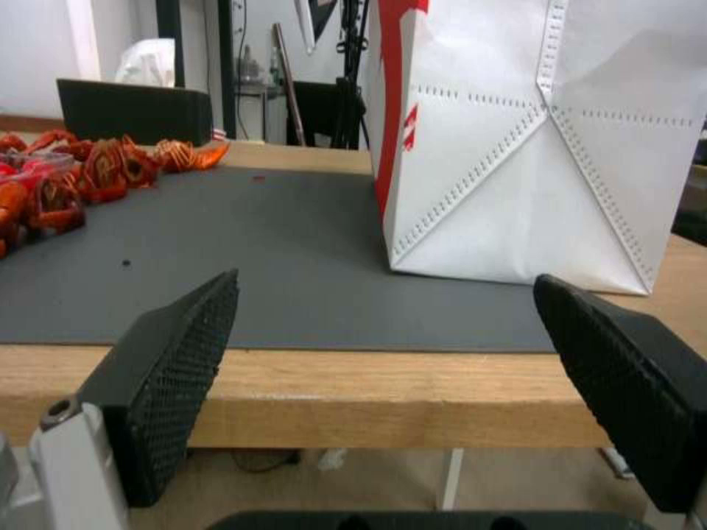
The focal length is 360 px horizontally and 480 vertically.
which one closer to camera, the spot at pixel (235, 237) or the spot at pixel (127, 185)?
the spot at pixel (235, 237)
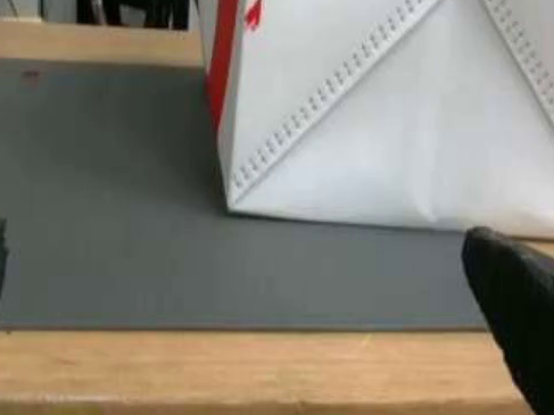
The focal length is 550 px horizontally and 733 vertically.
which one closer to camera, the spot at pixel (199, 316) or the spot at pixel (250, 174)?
the spot at pixel (199, 316)
